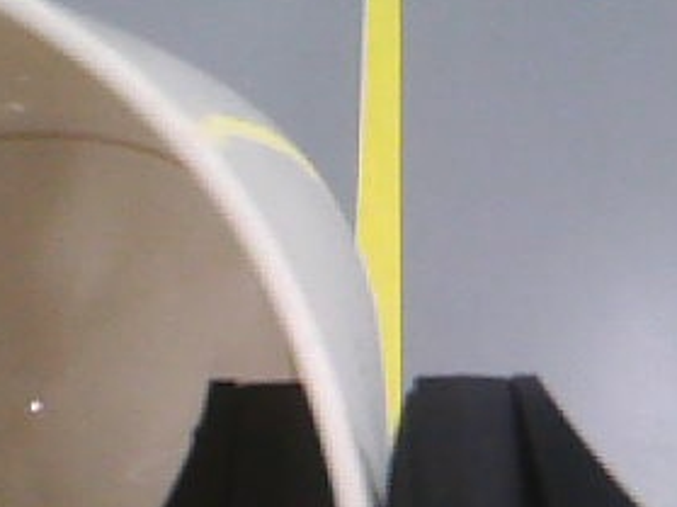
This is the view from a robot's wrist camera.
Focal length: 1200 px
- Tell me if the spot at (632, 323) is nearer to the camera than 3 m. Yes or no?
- Yes
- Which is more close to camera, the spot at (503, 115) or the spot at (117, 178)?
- The spot at (117, 178)
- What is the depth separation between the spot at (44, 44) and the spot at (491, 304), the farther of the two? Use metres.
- Approximately 1.22 m
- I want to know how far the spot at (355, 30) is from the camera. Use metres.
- Approximately 1.69 m
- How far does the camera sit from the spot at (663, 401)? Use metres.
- Approximately 1.27 m
